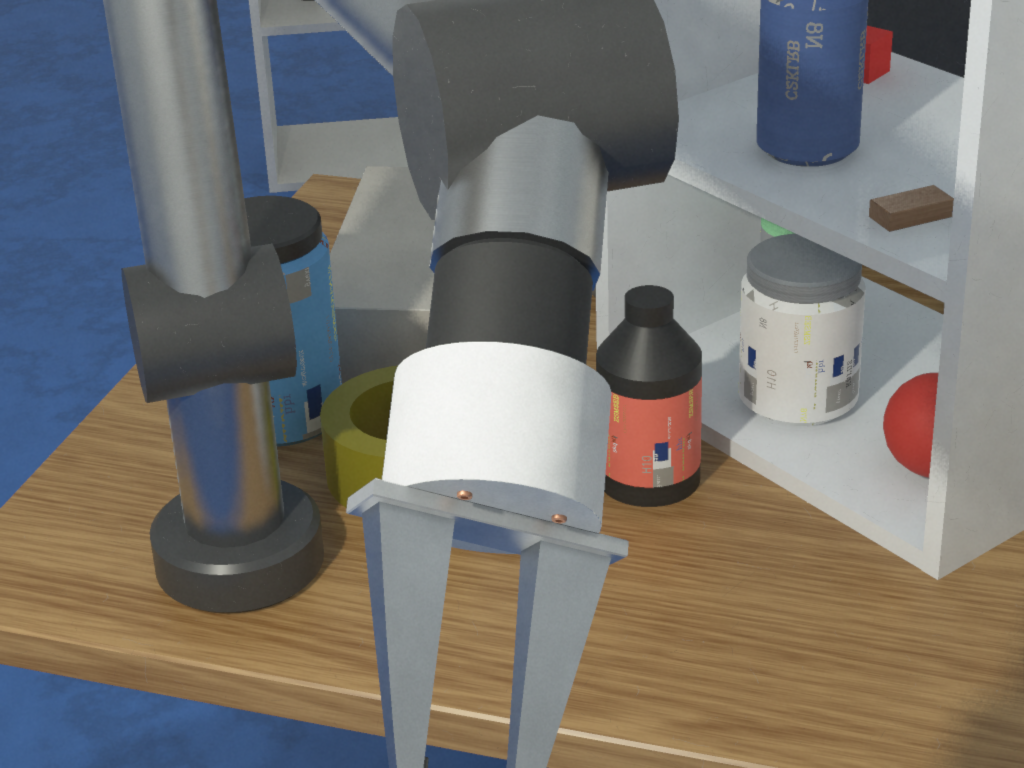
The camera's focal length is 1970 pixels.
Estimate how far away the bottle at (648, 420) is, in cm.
124.8
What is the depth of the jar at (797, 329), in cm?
124.3
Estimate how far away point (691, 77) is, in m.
1.291
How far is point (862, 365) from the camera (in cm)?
134.4
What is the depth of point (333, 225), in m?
1.589
